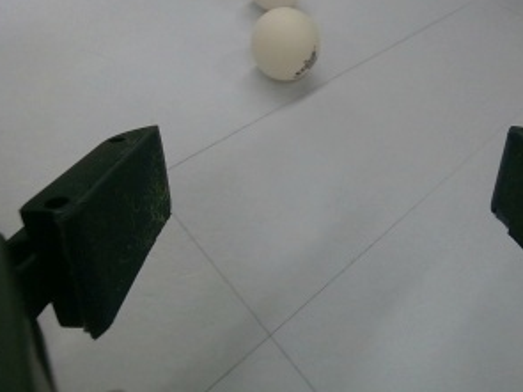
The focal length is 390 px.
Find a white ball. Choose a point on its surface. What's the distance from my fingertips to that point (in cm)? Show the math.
Where the fingertips would meet: pixel (323, 162), depth ≈ 10.8 cm
White ball: pixel (286, 32), depth ≈ 20.7 cm
Forward = object depth - fingertip depth = 20.7 - 10.8 = 9.9 cm
Right of the fingertips ≈ -1.5 cm
Down from the fingertips ≈ -7.4 cm
Total distance = √(forward² + right² + down²) = √(9.9² + (-1.5)² + (-7.4)²) = 12.5 cm
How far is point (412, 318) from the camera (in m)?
0.155
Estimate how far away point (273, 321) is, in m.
0.148
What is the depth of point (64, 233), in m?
0.062
